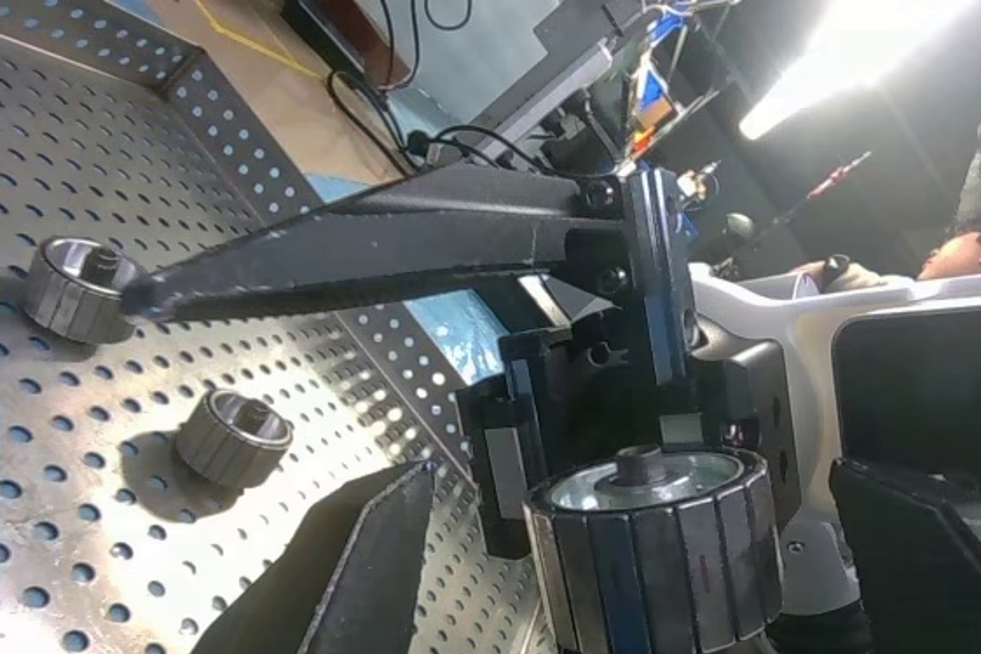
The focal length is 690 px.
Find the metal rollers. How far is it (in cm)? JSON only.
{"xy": [233, 436], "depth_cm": 23.6}
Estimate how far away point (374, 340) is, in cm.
41.9
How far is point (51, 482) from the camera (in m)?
0.192
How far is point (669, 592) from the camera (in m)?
0.094
